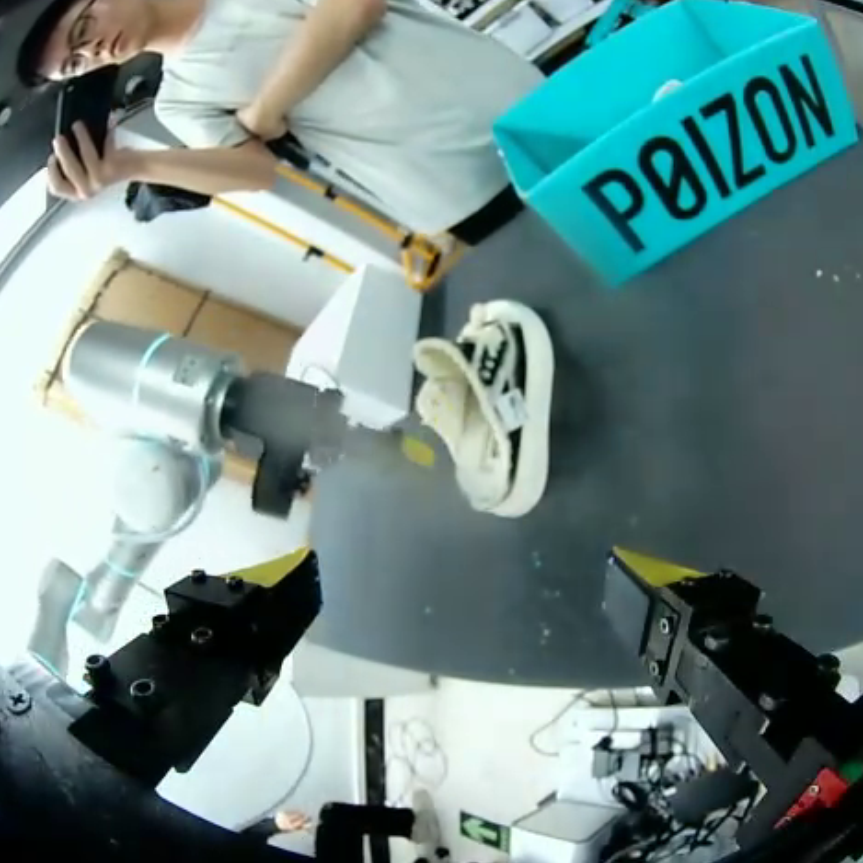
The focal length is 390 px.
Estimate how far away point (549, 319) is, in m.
0.461
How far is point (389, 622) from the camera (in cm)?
48.3
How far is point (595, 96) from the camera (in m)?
0.395
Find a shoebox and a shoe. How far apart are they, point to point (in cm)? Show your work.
Shoebox: pixel (685, 131), depth ~ 22.6 cm
Shoe: pixel (494, 409), depth ~ 36.6 cm
Difference across the image ~ 29.1 cm
Depth difference = 36.6 - 22.6 = 14.0 cm
Total distance = sqrt(difference across the image**2 + depth difference**2) = sqrt(29.1**2 + 14.0**2) = 32.3 cm
